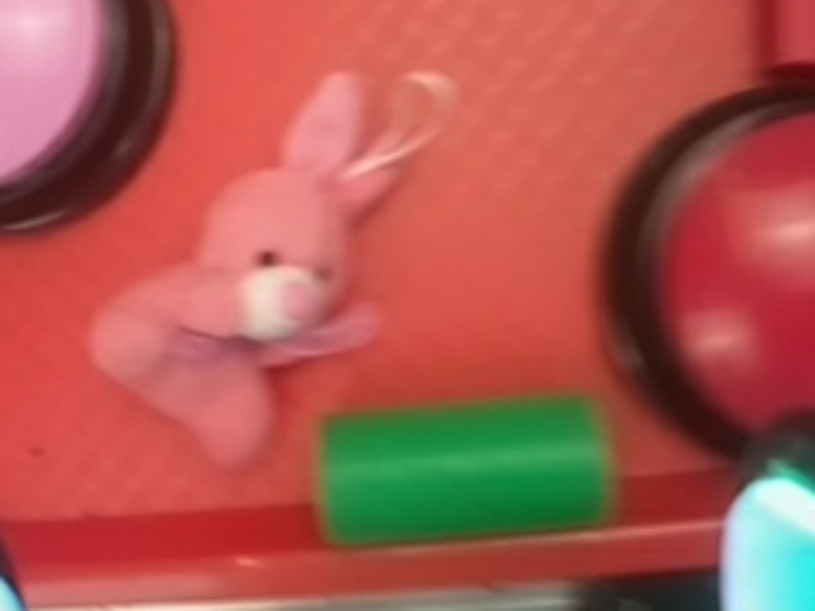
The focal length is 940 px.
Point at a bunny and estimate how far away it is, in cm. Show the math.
Pixel: (191, 340)
Endpoints: (220, 196), (368, 339)
Apparent size = sqrt((368 - 220)**2 + (339 - 196)**2) = 206 px
Actual size ~ 4.7 cm
Depth = focal length * actual size / apparent size = 940 * 4.7 / 206 = 21.4 cm
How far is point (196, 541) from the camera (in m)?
0.217
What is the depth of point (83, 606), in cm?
21.7
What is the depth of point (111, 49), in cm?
20.8
